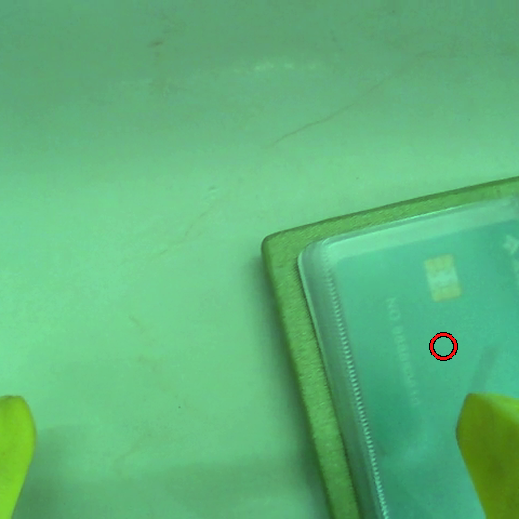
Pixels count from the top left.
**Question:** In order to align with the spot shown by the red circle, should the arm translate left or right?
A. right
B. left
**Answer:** A

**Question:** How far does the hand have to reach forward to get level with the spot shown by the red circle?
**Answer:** 2.0 cm.

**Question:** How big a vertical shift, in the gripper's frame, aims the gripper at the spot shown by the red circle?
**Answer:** 0.4 cm up.

